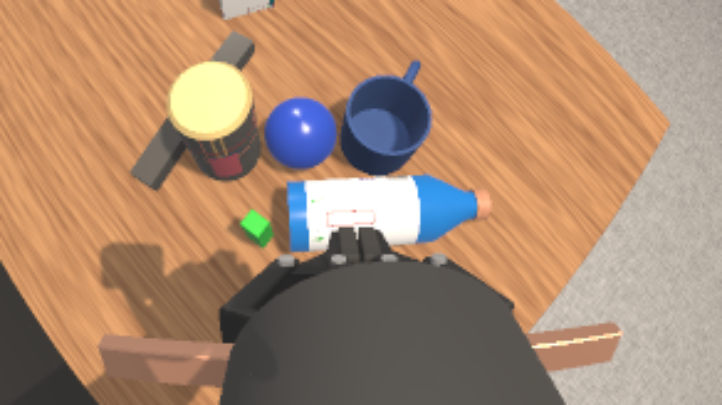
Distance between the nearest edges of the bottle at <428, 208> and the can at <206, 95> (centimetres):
3.9
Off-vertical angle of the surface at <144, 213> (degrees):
90
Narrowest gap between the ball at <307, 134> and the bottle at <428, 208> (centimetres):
1.2
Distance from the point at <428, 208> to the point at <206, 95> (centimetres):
20.3
